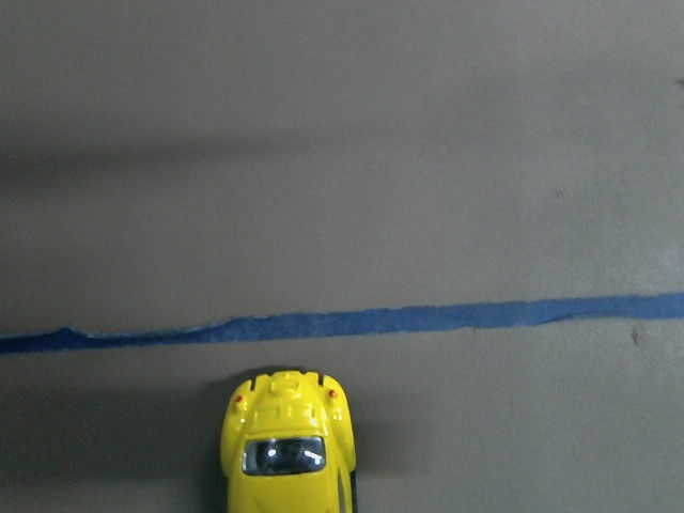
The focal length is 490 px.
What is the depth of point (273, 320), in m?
0.190
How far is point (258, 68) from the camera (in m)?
0.188
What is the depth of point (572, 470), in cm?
19.2
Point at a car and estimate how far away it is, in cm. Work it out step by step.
Position in the image: (289, 451)
Opposite edges: (220, 441), (354, 441)
Apparent size = 354 − 220 = 134 px
True size ≈ 4.5 cm
Depth = focal length × true size ÷ apparent size = 490 × 4.5 ÷ 134 = 16.5 cm
